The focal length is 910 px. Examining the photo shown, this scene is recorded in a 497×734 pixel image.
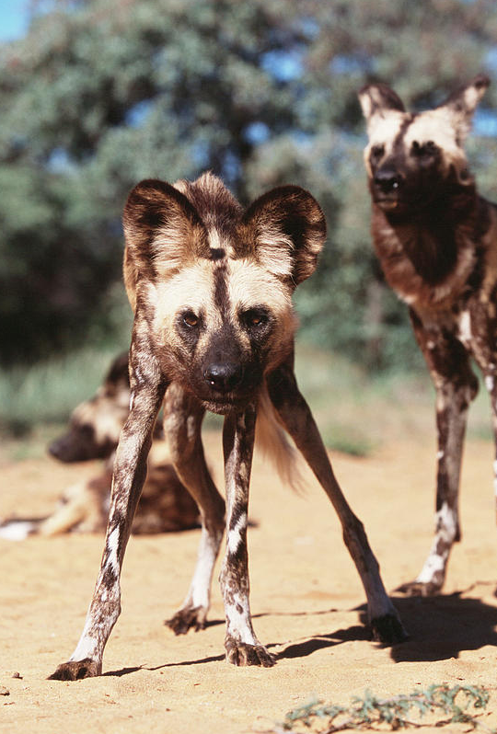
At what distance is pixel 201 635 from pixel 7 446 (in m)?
6.55

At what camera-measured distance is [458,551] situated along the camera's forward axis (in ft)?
19.1

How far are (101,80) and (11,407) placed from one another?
27.4 feet

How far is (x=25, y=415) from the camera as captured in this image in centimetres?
1122

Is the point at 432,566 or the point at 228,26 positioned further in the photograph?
the point at 228,26

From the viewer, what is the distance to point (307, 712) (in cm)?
237

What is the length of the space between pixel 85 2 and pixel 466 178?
15484 mm

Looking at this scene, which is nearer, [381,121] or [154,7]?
[381,121]

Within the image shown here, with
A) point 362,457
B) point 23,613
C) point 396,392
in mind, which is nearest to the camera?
point 23,613

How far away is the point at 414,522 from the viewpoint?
6888 mm

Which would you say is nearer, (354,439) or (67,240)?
(354,439)

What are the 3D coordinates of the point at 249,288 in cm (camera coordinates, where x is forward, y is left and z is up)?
(320, 0, 28)

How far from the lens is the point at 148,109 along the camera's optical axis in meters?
17.2

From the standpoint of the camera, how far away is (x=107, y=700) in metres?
2.68

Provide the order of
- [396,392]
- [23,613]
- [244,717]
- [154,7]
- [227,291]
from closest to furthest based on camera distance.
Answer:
[244,717]
[227,291]
[23,613]
[396,392]
[154,7]

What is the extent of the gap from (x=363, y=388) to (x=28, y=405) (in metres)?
5.49

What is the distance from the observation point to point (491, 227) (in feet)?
16.8

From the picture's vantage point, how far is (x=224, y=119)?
1736 centimetres

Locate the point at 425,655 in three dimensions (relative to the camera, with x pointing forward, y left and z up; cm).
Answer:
(344, -67, -110)

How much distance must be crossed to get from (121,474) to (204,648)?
82 centimetres

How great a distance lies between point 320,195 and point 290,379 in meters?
12.5

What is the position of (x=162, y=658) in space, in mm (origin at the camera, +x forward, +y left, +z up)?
(3359, 319, -1079)

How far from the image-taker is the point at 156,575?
524 cm
